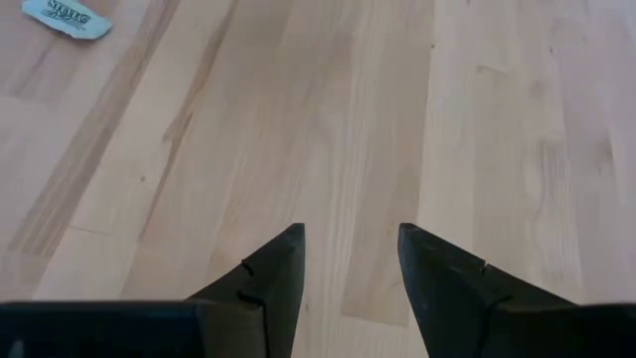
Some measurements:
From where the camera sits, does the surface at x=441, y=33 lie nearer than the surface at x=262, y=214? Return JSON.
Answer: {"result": false}
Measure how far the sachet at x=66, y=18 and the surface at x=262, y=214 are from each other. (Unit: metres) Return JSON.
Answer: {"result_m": 0.221}
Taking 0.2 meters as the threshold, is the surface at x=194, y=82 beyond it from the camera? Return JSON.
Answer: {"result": true}
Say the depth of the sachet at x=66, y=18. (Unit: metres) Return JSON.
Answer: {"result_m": 0.251}
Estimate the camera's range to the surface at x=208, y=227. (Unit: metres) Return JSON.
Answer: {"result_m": 0.219}
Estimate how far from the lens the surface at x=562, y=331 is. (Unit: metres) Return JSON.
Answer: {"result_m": 0.043}
